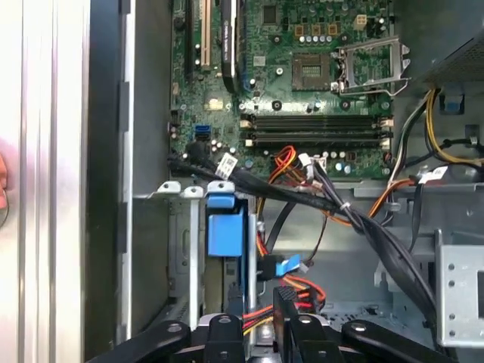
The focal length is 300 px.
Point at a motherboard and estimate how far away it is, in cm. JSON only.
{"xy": [262, 72], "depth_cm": 33.6}
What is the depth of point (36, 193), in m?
0.369
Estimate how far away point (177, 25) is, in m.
0.338
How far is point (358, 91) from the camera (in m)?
0.325
